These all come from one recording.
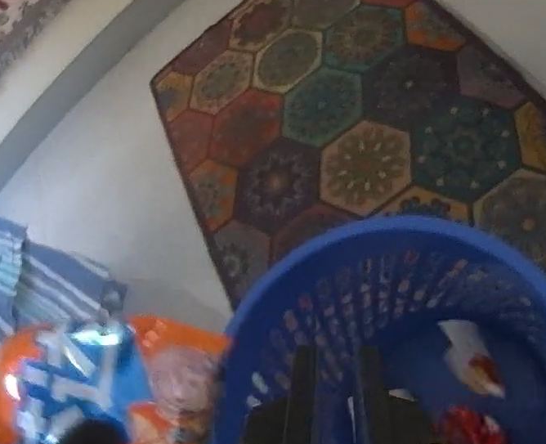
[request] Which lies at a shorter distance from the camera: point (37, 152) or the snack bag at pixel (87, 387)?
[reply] snack bag at pixel (87, 387)
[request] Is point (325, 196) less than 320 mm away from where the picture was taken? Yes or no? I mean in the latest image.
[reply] no
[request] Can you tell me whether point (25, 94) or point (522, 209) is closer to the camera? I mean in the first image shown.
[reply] point (522, 209)
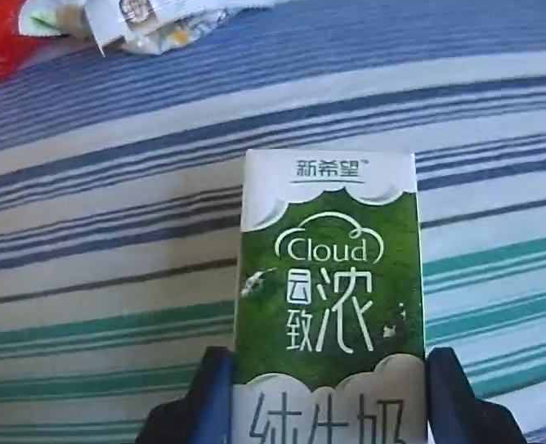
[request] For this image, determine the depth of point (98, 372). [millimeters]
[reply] 147
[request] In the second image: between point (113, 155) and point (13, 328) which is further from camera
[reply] point (113, 155)
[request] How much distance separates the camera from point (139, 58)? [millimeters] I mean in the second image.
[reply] 203
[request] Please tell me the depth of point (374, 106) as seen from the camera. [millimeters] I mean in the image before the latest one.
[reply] 667
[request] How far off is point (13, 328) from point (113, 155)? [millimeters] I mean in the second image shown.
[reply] 72
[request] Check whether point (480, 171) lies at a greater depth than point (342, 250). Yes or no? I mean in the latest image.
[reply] yes
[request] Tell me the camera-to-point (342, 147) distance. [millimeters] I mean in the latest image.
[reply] 171
